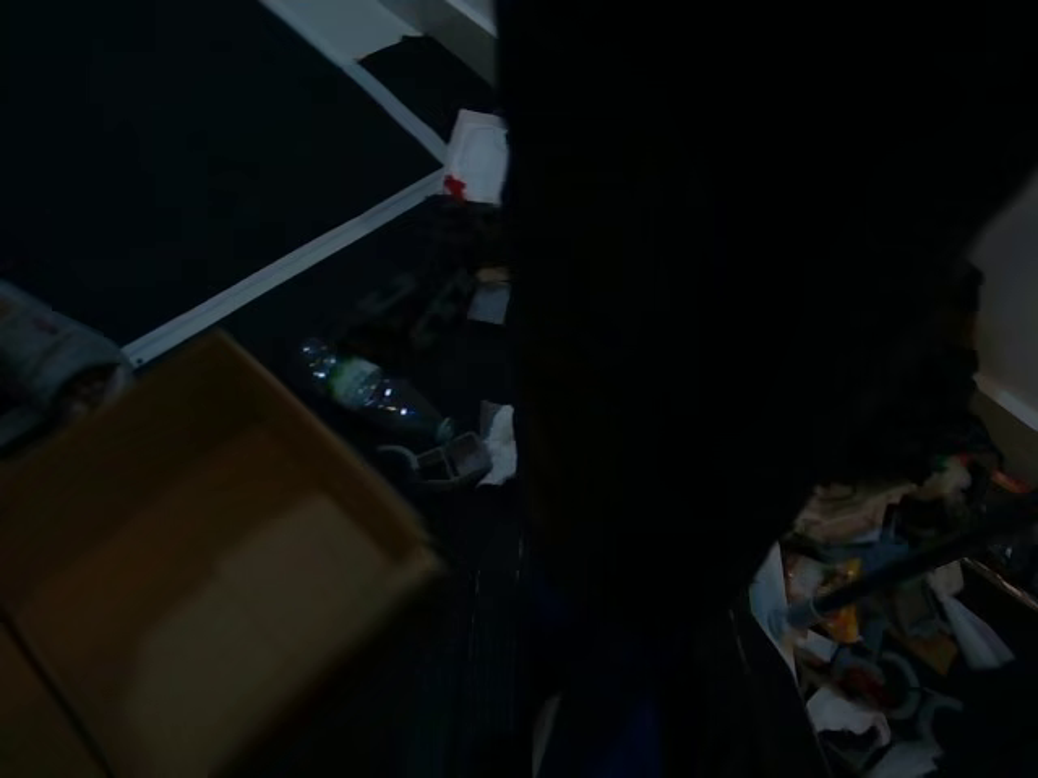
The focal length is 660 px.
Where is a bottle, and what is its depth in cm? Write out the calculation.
Position in the image: (354, 381)
Endpoints: (302, 355), (453, 434)
Apparent size = √((453 − 302)² + (434 − 355)²) = 170 px
Actual size ≈ 19.1 cm
Depth = focal length × actual size / apparent size = 660 × 19.1 / 170 = 74.2 cm
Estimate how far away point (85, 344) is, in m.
0.718
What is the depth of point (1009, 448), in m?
0.755
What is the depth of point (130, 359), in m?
0.728
